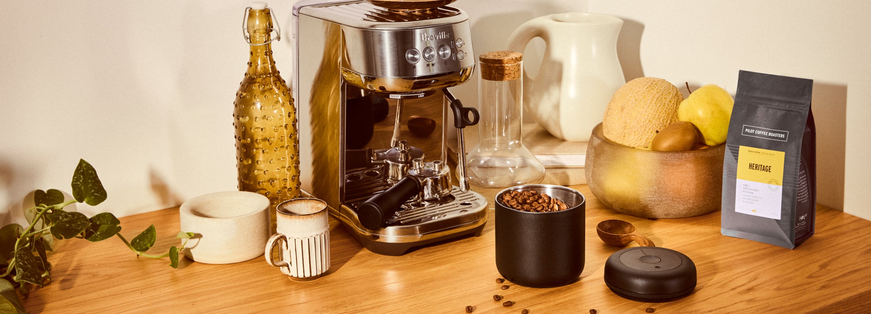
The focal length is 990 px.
How much does the coffee bag at (771, 161) measure along its longest side (metres)? Use a full sentence.
The true length of the coffee bag at (771, 161), not its pixel size, is 0.23 meters.

How much does the drip tray at (420, 223) measure along its longest side (metres)? Use a full sentence.
The true length of the drip tray at (420, 223), not its pixel size, is 0.19 meters.

How much does the wooden fruit bowl at (655, 179) measure along its longest side (metres)? Use a full sentence.
The true length of the wooden fruit bowl at (655, 179), not its pixel size, is 0.20 meters.

How much does the glass jar with cork lid at (501, 128) measure along its longest side (metres)? Use a full sentence.
The true length of the glass jar with cork lid at (501, 128), not its pixel size, is 0.24 meters.

From this photo, how wide is the black coffee canister at (541, 239) (metres)? Use a full sentence.
The black coffee canister at (541, 239) is approximately 0.12 meters in width.

